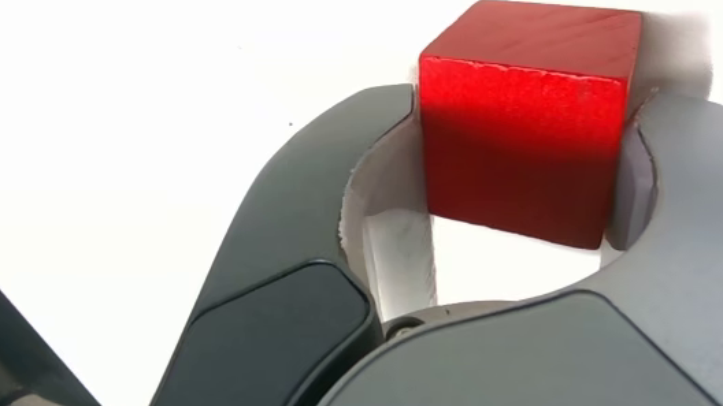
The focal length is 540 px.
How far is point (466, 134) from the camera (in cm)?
10.8
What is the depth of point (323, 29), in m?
0.157
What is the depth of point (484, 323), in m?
0.061
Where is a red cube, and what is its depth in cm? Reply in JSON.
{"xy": [526, 120], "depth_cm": 10.2}
